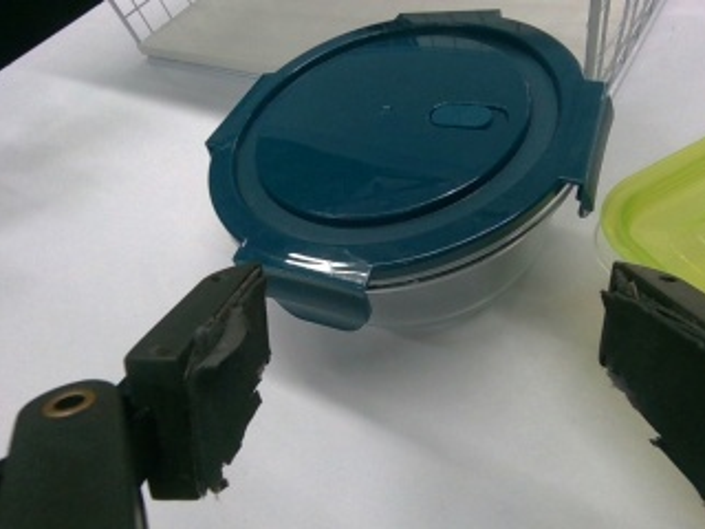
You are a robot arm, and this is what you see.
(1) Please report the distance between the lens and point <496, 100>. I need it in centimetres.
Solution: 17.2 centimetres, roughly.
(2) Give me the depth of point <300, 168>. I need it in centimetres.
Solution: 18.2 centimetres, roughly.
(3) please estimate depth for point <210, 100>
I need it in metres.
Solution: Approximately 0.375 metres.
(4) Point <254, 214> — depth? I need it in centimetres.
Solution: Around 17.6 centimetres.
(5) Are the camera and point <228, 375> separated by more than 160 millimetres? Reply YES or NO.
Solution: NO.
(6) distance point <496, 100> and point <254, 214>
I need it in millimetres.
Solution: Approximately 98 millimetres.
